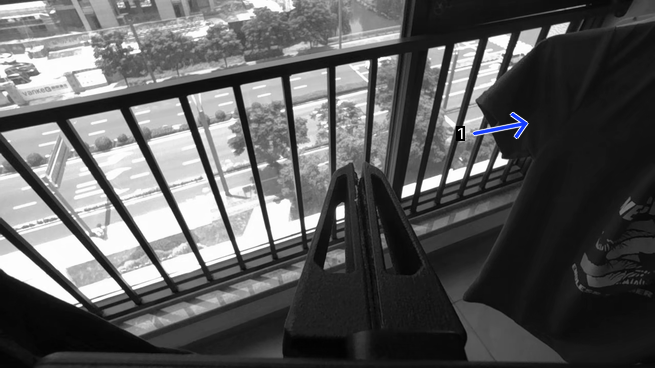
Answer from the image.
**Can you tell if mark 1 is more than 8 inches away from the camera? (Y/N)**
Y

